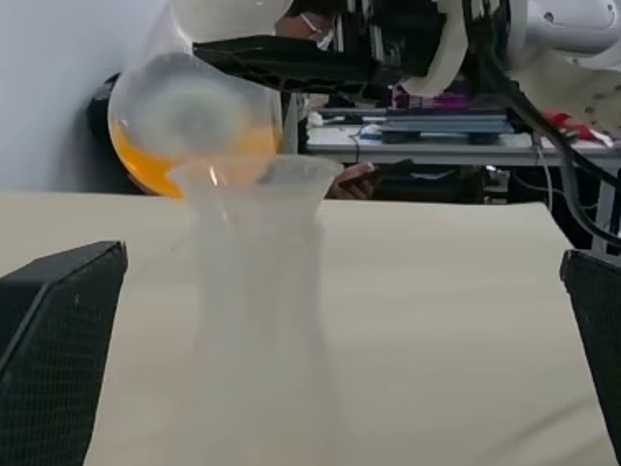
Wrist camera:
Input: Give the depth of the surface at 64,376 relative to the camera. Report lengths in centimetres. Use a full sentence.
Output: The range from the camera to the surface at 64,376 is 7.3 cm.
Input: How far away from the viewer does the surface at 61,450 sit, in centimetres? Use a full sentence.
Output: Along the camera's viewing axis, the surface at 61,450 is 7.3 cm out.
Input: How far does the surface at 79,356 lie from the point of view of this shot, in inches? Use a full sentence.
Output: The surface at 79,356 has a depth from the camera of 3.1 in.
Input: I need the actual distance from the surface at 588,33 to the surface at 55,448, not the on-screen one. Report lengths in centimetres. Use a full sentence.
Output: The surface at 588,33 and the surface at 55,448 are 29.9 cm apart.
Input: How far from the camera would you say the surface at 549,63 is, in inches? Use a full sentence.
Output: Relative to the camera, the surface at 549,63 sits at a depth of 11.9 in.
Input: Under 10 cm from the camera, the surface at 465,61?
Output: Nope
